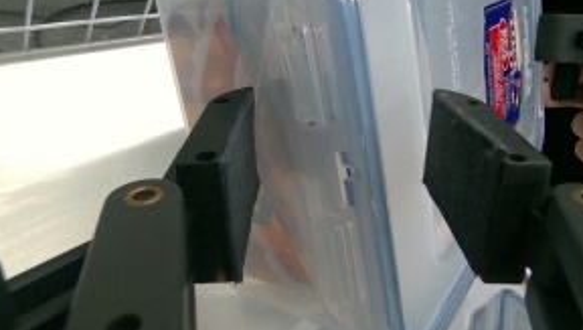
Query: Estimate depth: the spot at pixel <345, 286>. In cm, please.
Result: From the viewpoint of this photo, the spot at pixel <345, 286> is 14.2 cm away.
Query: I want to know how far the spot at pixel <225, 213> is from the camera. In cm, please.
Result: Relative to the camera, the spot at pixel <225, 213> sits at a depth of 8.4 cm.
Query: Which of these two is further from the camera: the spot at pixel <565, 21>, the spot at pixel <314, 235>?
Result: For the spot at pixel <565, 21> versus the spot at pixel <314, 235>, the deeper object is the spot at pixel <565, 21>.
